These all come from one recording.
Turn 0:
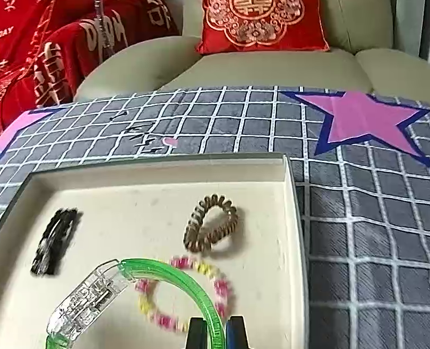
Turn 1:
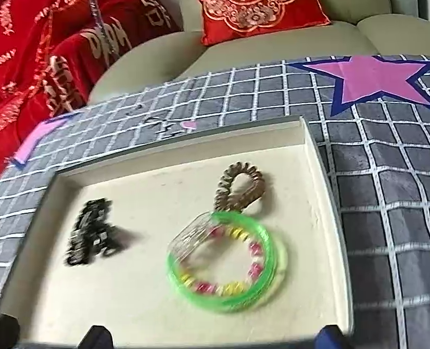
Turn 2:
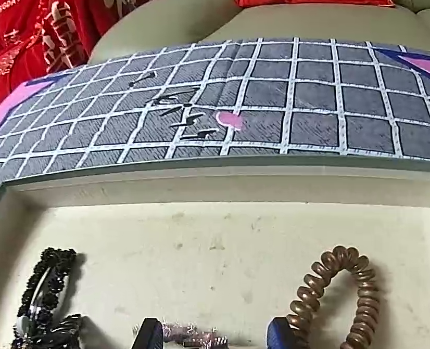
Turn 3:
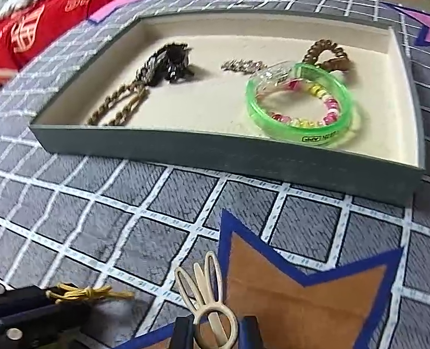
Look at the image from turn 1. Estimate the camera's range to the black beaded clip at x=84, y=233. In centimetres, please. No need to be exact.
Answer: I'd say 28 centimeters.
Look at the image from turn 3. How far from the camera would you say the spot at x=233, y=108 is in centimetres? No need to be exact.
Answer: Depth: 25 centimeters.
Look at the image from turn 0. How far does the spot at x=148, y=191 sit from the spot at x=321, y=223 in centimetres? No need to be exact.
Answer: Roughly 17 centimeters in a straight line.
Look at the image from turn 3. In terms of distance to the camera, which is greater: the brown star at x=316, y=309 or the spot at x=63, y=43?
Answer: The spot at x=63, y=43 sits farther back.
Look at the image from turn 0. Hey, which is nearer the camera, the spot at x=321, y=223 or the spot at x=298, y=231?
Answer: The spot at x=298, y=231, it seems.
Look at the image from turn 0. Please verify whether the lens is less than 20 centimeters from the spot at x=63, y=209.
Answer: no
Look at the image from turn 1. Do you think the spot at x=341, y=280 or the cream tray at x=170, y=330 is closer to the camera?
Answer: The spot at x=341, y=280 is closer to the camera.
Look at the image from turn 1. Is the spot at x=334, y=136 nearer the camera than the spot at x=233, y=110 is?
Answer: yes
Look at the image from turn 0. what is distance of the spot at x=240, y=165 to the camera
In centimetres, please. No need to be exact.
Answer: Somewhere near 31 centimeters.
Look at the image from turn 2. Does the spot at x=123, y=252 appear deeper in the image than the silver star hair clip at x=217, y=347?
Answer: yes
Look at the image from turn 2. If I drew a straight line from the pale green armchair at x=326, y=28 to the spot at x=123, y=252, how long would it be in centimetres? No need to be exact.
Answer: Somewhere around 60 centimeters.
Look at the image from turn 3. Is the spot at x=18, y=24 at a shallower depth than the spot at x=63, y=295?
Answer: no
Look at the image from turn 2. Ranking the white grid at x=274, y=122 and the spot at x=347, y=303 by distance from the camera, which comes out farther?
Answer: The more distant is the white grid at x=274, y=122.
